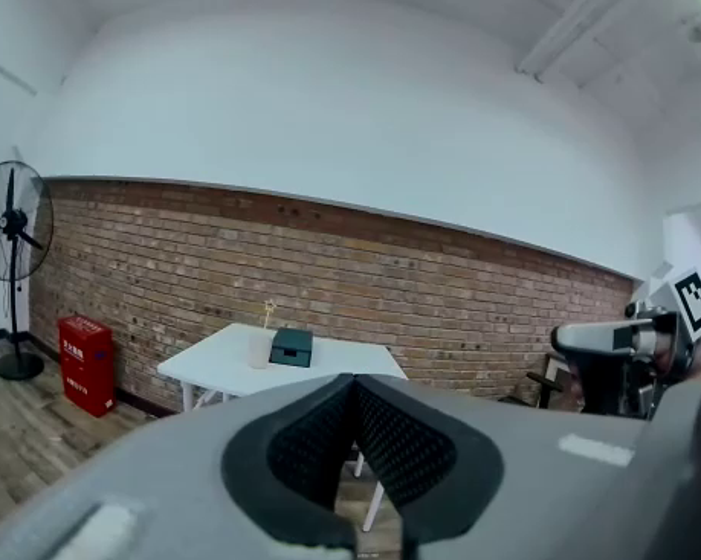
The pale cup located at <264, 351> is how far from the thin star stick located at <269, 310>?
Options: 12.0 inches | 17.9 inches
17.9 inches
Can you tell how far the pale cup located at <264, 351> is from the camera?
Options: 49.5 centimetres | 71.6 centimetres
71.6 centimetres
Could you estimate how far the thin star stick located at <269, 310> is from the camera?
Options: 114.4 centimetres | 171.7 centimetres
114.4 centimetres
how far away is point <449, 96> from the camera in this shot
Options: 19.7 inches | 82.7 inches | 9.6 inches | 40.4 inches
40.4 inches
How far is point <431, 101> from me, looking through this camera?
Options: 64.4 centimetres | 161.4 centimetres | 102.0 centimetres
102.0 centimetres
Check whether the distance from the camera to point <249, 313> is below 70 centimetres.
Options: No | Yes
No
